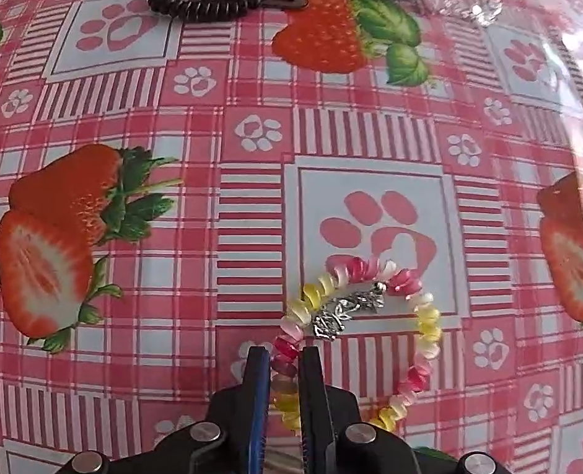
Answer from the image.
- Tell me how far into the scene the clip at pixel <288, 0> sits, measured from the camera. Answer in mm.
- The clip at pixel <288, 0> sits 183 millimeters from the camera.
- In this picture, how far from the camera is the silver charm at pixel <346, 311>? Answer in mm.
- The silver charm at pixel <346, 311> appears at a camera distance of 141 millimeters.
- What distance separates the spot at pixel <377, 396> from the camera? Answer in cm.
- Looking through the camera, the spot at pixel <377, 396> is about 13.4 centimeters away.
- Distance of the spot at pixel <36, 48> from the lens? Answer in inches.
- From the viewpoint of this photo, the spot at pixel <36, 48> is 6.4 inches away.
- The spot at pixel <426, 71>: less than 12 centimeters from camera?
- no
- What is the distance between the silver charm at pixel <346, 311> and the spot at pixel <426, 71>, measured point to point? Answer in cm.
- The estimated distance from the spot at pixel <426, 71> to the silver charm at pixel <346, 311> is 13.3 centimeters.
